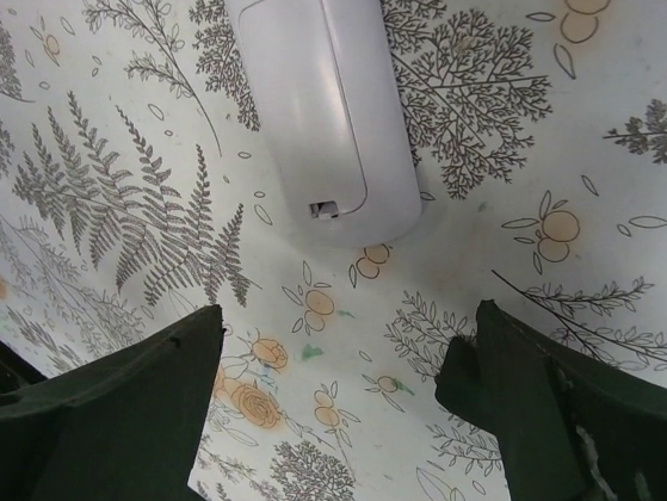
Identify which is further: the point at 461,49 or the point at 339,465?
the point at 339,465

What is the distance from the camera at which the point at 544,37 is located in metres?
0.116

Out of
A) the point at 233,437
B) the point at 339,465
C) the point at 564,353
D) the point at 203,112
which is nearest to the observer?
the point at 564,353

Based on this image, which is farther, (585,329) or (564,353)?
(585,329)

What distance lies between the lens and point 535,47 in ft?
0.386

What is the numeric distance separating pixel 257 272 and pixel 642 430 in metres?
0.155

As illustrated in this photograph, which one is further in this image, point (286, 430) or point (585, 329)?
point (286, 430)

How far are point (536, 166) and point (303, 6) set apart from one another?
76mm

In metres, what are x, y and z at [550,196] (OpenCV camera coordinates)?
(0.061, -0.015, 0.130)

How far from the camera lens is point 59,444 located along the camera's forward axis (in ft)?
0.225

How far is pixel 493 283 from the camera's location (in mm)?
149

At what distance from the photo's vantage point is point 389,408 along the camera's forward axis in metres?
0.193

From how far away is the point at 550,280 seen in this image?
13.9cm

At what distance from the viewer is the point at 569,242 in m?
0.132

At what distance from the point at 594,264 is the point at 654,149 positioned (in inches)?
1.37

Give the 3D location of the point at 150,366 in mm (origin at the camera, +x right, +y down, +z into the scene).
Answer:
(-38, 24, 99)

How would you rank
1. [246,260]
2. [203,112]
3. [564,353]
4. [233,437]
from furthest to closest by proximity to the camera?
[233,437]
[246,260]
[203,112]
[564,353]

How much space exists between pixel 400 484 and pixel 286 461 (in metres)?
0.064

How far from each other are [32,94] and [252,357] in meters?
0.158

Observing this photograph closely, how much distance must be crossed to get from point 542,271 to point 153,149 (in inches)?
6.19

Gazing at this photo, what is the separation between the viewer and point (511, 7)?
11.7 cm

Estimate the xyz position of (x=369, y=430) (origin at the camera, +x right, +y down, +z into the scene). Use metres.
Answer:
(0.016, 0.079, 0.204)

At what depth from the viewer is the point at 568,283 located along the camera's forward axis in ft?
0.450
